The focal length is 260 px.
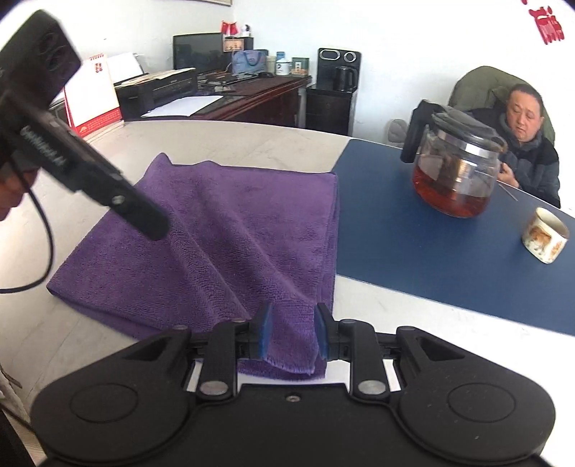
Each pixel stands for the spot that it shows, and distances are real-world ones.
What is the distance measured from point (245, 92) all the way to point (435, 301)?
106.7 centimetres

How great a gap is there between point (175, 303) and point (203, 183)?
18.8cm

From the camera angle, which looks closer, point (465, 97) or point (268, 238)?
point (268, 238)

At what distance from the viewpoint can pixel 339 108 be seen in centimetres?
144.7

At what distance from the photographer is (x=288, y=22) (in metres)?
1.340

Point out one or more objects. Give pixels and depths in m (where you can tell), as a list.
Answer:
- small patterned cup [544, 235]
- man [521, 140]
- glass teapot [455, 172]
- purple towel [230, 244]: 0.255 m
- blue mat [413, 252]: 0.261 m

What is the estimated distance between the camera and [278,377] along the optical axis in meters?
0.161

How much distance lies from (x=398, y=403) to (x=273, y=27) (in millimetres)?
2053

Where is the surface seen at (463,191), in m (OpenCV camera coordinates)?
(0.212, -0.068, 0.280)

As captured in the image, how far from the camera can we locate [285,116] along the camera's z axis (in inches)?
60.30

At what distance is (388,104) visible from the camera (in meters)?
1.510

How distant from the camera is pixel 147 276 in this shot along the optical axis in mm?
223

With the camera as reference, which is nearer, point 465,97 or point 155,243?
point 155,243

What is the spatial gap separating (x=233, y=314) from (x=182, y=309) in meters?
0.044

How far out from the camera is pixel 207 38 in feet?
3.860

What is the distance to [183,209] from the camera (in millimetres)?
301

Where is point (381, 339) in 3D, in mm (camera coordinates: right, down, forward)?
(29, 30, 81)

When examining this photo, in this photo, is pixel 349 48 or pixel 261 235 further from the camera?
pixel 349 48
